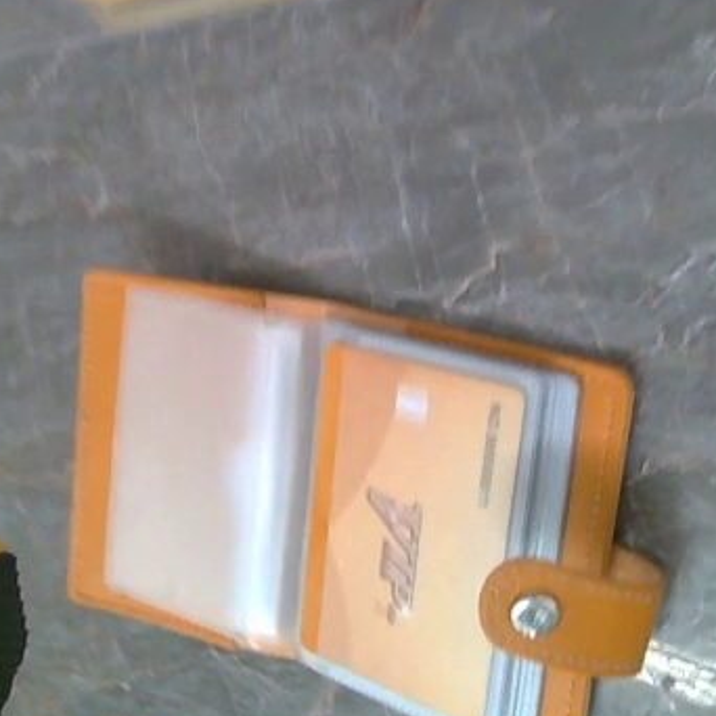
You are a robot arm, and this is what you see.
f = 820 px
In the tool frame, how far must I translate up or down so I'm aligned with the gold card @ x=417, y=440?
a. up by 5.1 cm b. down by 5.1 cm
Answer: b
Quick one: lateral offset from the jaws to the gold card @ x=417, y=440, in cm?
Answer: right by 0.9 cm
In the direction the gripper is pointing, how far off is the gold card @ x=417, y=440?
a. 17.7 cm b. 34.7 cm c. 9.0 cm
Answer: c
